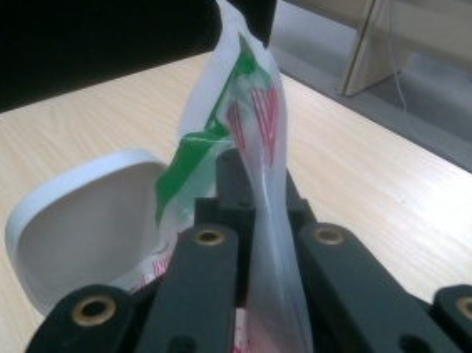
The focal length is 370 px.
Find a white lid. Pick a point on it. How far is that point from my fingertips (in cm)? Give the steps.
Where the fingertips would meet: at (240, 173), depth ≈ 11.2 cm
White lid: at (81, 226), depth ≈ 14.5 cm
Ahead = object depth - fingertip depth = 14.5 - 11.2 = 3.3 cm
Right of the fingertips ≈ -6.1 cm
Down from the fingertips ≈ 2.3 cm
Total distance = sqrt(ahead^2 + right^2 + down^2) = sqrt(3.3^2 + (-6.1)^2 + 2.3^2) = 7.3 cm
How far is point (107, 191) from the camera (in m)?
0.14
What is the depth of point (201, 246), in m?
0.07
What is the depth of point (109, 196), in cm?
14.6
